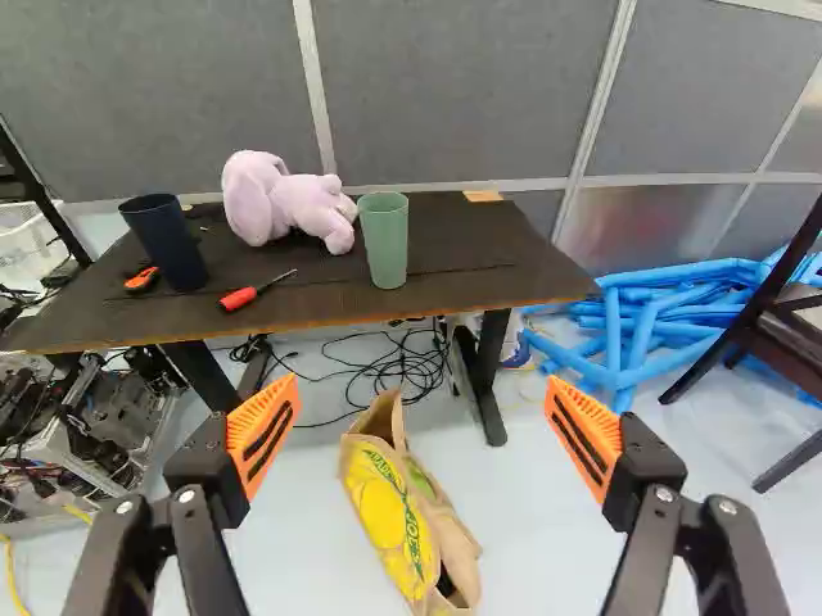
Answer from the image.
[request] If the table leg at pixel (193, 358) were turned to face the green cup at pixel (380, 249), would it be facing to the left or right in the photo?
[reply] right
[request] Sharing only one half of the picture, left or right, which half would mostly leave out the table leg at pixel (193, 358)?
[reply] right
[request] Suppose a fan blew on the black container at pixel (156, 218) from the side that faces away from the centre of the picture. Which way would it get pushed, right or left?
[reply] right
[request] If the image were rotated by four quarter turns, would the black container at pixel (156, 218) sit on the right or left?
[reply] left
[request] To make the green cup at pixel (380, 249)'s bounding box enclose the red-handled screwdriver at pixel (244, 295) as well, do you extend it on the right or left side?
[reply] left
